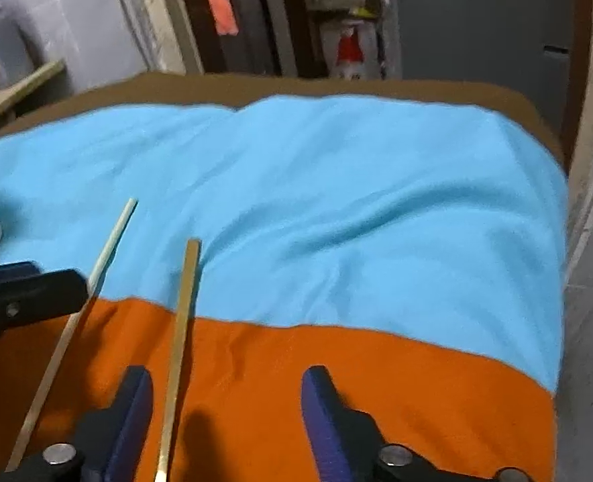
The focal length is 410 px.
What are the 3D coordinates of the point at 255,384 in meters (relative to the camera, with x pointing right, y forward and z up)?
(-0.013, 0.140, -0.051)

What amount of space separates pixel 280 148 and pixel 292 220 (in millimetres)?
50

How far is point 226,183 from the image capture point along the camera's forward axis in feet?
0.70

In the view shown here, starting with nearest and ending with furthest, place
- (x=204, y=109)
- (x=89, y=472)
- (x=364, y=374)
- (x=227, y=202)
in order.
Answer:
(x=89, y=472), (x=364, y=374), (x=227, y=202), (x=204, y=109)

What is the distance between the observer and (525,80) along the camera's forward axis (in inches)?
32.27

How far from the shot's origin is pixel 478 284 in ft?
0.52

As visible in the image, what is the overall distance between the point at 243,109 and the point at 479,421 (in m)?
0.21

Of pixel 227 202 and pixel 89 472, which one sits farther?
pixel 227 202

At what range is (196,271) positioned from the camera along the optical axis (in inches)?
7.08

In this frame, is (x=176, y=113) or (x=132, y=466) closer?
(x=132, y=466)

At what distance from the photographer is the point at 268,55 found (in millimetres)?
1234

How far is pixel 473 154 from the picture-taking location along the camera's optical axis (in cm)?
19.3

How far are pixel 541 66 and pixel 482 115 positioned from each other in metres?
0.83

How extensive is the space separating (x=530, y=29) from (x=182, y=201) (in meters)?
0.92

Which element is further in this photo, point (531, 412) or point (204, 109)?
point (204, 109)

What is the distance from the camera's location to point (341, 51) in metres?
1.41

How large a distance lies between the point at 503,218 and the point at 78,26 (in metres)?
0.73

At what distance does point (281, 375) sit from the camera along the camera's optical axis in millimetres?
142

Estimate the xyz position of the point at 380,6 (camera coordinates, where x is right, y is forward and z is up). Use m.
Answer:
(0.320, 1.247, 0.805)

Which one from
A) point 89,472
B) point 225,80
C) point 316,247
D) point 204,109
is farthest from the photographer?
point 225,80

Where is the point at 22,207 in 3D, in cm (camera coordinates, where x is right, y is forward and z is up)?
(-18.5, 23.7, 2.6)

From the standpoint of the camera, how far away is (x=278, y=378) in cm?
14.1

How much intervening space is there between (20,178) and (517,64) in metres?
0.98
